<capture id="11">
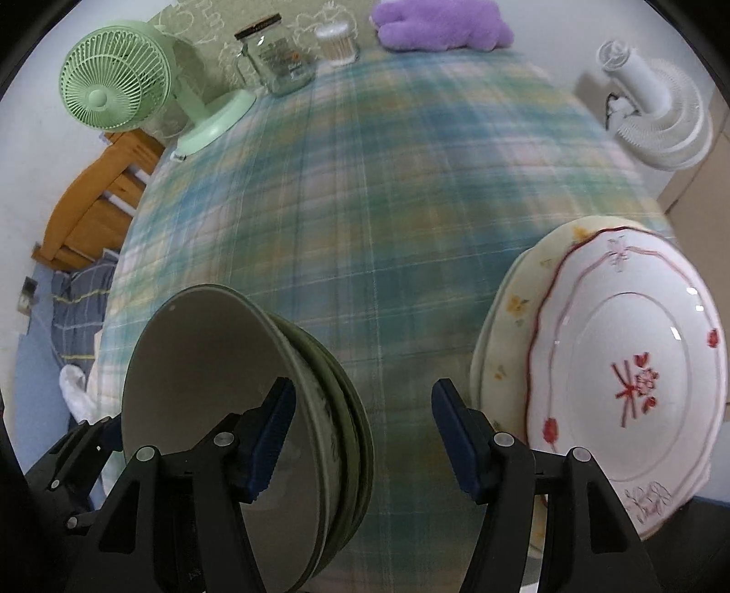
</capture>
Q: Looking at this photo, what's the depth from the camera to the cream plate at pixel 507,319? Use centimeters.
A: 12.2 cm.
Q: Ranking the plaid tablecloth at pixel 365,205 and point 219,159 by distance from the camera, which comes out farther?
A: Point 219,159.
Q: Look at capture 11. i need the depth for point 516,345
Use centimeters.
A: 11.7 cm.
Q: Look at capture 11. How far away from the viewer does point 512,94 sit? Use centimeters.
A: 22.2 cm.
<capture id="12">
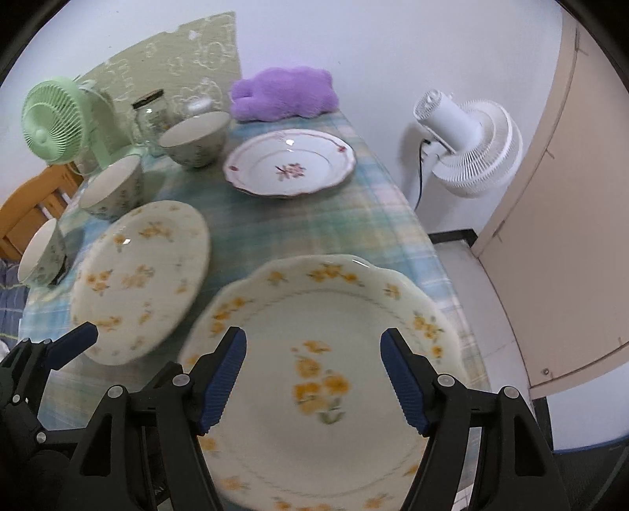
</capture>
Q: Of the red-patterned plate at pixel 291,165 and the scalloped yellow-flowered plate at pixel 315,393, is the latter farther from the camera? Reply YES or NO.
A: NO.
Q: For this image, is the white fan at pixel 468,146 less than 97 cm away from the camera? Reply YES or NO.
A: YES.
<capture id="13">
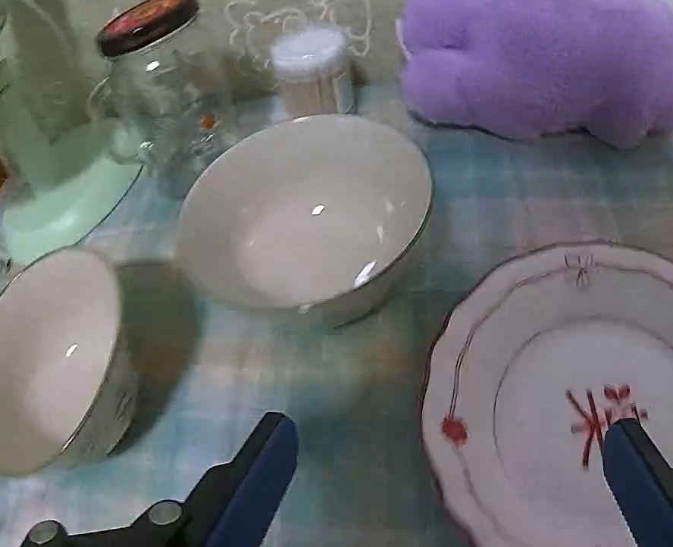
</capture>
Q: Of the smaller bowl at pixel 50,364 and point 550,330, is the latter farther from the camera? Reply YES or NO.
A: NO.
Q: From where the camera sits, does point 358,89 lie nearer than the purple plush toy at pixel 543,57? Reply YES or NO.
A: NO.
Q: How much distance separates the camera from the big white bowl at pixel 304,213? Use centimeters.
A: 26.2 cm.
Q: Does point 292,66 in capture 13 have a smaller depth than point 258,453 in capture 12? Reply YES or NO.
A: NO.
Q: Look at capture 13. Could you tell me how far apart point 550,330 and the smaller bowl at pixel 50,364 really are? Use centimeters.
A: 29.4 cm.
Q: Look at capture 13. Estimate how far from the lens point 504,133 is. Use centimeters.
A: 31.1 cm.
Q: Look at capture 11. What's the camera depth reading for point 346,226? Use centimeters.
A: 21.3 cm.
